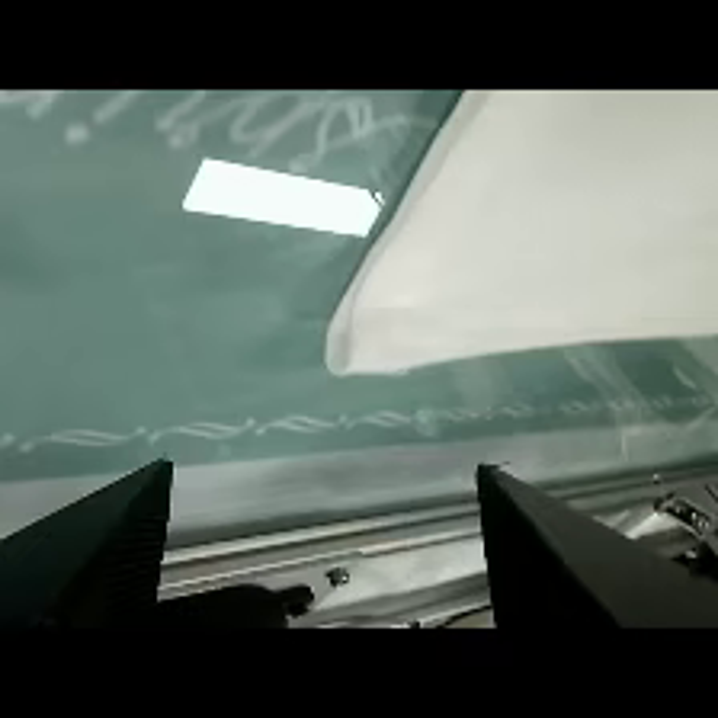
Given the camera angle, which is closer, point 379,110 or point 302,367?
point 379,110

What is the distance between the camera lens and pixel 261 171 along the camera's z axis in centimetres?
17.2

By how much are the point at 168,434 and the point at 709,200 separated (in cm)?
18.7

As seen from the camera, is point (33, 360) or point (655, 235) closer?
point (33, 360)

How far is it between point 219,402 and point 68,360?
0.053 metres

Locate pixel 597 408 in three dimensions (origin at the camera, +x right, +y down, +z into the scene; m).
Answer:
(0.122, 0.017, 0.358)

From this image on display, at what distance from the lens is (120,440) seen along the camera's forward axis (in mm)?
231

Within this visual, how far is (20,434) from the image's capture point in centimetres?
21.2

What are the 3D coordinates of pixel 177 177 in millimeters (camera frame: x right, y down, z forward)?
(-33, -41, 163)

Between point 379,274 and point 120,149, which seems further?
point 379,274

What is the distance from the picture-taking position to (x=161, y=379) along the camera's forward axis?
0.700 feet

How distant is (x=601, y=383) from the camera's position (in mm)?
336

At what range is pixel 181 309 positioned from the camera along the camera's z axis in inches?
7.66

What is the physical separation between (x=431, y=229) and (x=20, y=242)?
4.10 inches

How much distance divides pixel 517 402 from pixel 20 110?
0.756 ft

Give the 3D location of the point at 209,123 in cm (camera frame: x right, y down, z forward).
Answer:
(-2.5, -5.0, 15.5)

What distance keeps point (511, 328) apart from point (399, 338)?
0.154 ft

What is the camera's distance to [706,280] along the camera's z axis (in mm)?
291

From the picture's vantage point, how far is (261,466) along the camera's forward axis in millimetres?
276

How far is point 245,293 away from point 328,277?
2.4 centimetres

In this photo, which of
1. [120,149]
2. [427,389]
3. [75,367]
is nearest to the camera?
[120,149]

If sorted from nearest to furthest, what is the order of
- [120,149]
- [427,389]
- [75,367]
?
1. [120,149]
2. [75,367]
3. [427,389]

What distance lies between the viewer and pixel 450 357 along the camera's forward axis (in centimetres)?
26.8
